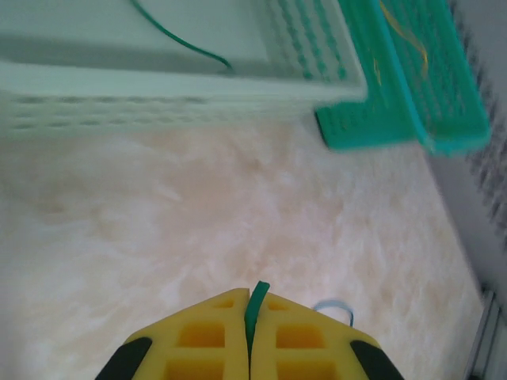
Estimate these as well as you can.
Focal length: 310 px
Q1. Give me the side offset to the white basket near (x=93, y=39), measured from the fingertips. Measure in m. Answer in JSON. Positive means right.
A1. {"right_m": -0.10}

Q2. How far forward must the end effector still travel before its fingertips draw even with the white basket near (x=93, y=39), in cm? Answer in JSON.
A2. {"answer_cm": 15}

